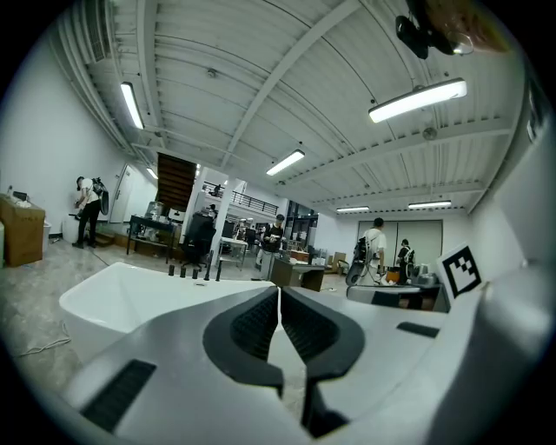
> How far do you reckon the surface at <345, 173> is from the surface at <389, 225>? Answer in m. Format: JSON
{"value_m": 3.58}
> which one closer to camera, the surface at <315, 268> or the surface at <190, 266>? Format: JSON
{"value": "surface at <315, 268>"}
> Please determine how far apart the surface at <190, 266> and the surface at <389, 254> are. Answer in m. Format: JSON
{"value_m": 6.81}
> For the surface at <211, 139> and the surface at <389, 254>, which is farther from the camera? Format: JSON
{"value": "surface at <389, 254>"}
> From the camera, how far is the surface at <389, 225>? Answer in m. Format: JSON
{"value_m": 4.50}
